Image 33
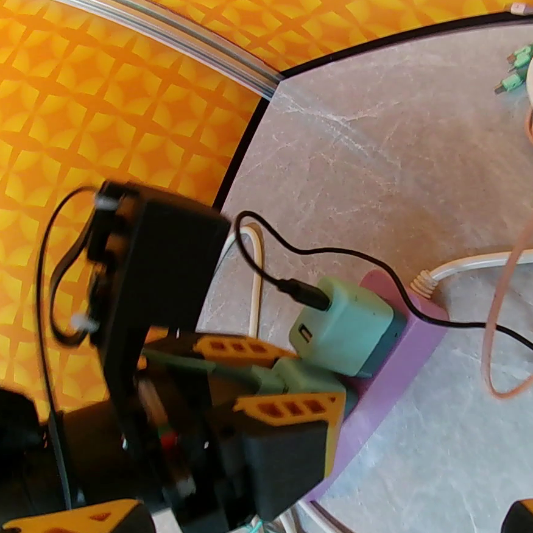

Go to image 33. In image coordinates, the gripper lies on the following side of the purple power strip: left.
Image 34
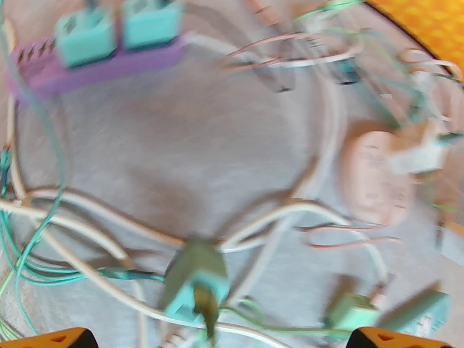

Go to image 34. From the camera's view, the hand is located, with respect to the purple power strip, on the right.
